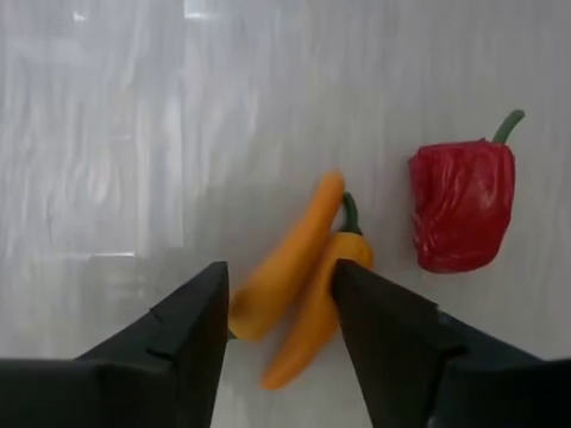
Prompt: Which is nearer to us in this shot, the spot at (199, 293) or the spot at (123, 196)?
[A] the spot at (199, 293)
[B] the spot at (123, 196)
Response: [A]

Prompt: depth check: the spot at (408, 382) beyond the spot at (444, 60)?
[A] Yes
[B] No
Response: [B]

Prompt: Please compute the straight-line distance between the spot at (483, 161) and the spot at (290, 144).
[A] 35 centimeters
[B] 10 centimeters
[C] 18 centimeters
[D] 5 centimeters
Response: [D]

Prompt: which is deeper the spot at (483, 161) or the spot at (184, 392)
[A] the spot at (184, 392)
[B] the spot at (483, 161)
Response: [B]

